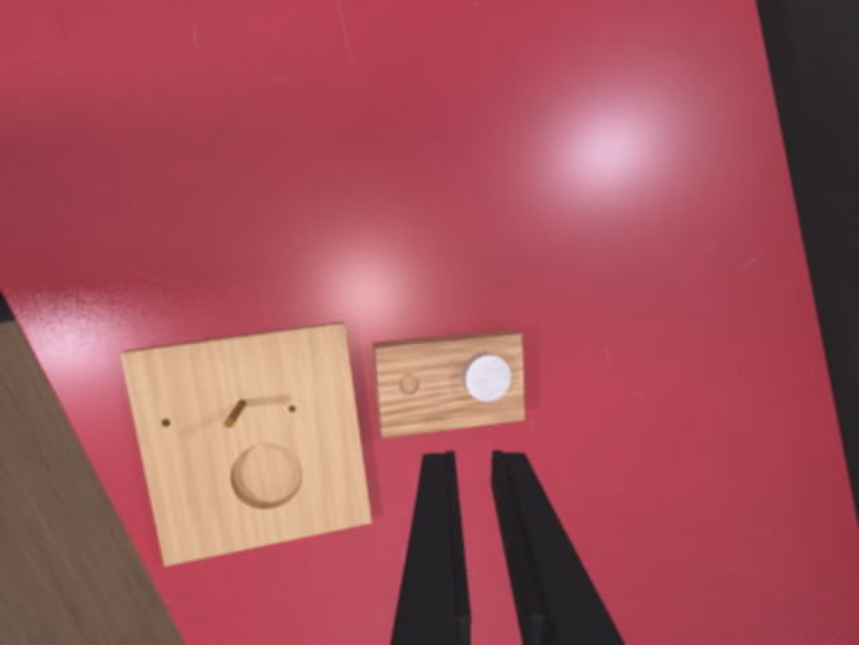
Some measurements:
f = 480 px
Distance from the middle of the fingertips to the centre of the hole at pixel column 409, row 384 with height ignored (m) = 0.037
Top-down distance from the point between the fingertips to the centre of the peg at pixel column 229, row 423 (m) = 0.099
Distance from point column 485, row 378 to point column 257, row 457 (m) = 0.161
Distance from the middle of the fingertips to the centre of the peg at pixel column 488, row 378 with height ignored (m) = 0.073
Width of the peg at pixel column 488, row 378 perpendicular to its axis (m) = 0.030
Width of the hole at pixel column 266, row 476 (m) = 0.045
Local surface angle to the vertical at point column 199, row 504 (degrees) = 90
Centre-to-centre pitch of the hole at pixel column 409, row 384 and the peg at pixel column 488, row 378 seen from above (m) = 0.051
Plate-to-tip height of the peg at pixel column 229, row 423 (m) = 0.038
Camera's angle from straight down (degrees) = 13
